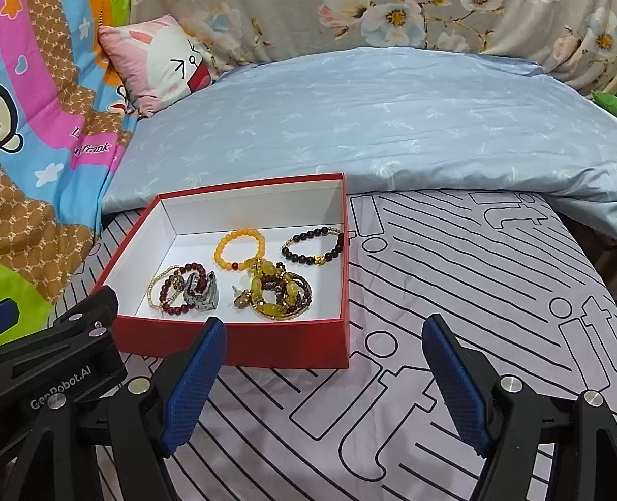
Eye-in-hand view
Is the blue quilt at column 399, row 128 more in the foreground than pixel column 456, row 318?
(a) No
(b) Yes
(a)
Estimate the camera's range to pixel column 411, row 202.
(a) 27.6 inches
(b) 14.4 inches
(b)
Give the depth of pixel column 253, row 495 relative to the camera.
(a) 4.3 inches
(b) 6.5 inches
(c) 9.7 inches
(b)
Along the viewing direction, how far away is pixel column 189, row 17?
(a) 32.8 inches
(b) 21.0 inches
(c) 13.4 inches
(a)
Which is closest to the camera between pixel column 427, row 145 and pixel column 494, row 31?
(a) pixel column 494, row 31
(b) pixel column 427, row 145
(b)
